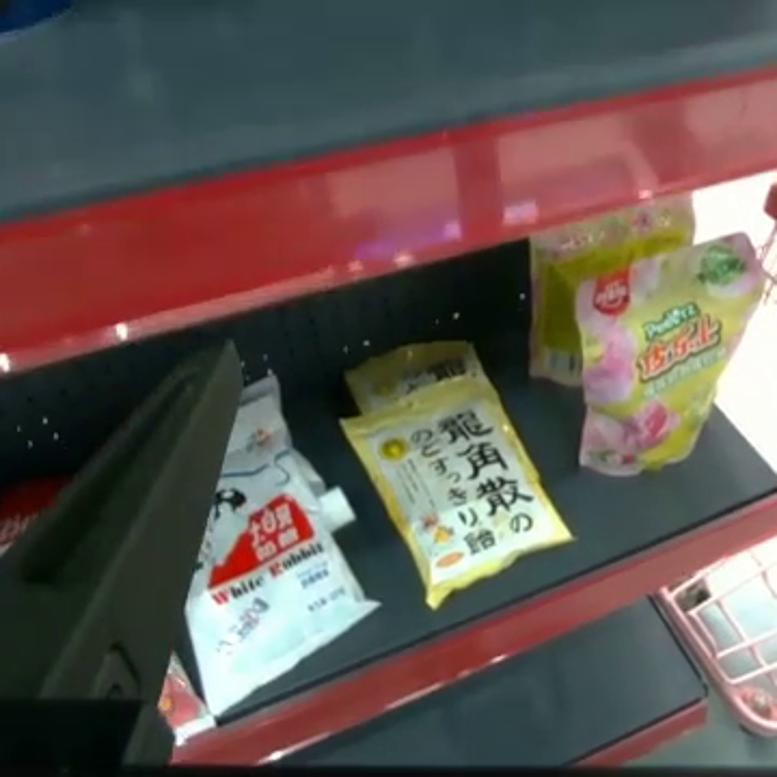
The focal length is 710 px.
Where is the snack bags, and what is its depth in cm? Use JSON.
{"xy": [456, 497], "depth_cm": 59.4}
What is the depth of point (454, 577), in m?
0.558
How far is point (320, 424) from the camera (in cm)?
67.3
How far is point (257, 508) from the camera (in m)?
0.564
